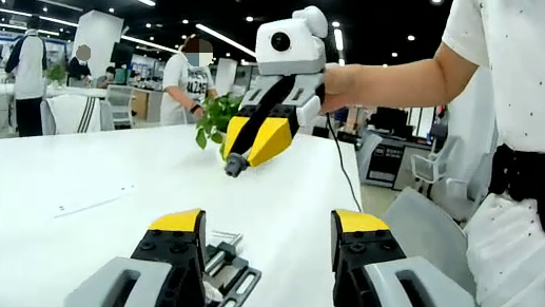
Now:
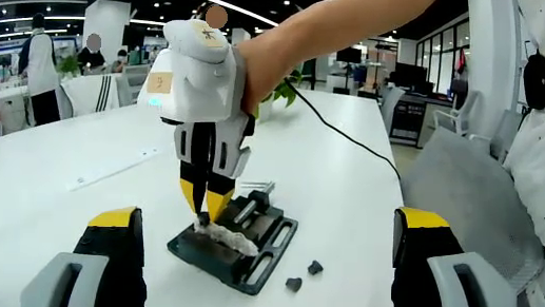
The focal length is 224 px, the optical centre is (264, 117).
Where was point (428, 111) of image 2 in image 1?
[406, 154]
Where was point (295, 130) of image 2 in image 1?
[269, 175]
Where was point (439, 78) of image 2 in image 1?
[419, 122]
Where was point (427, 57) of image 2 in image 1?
hidden
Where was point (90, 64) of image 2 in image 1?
[76, 78]
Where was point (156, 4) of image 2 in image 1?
[148, 25]
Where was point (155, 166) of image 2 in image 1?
[132, 203]
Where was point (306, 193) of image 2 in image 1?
[272, 244]
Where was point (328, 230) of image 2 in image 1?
[289, 281]
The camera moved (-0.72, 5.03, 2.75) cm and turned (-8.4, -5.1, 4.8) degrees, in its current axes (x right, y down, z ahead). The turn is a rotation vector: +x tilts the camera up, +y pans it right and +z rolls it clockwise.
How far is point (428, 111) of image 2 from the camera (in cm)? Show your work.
Match in image 1: (406, 154)
Lens distortion: too large to triangulate
Depth by eye ≈ 237.2 cm
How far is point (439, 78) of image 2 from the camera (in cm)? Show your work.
Match in image 1: (419, 122)
Lens distortion: too large to triangulate
Depth by eye ≈ 393.1 cm
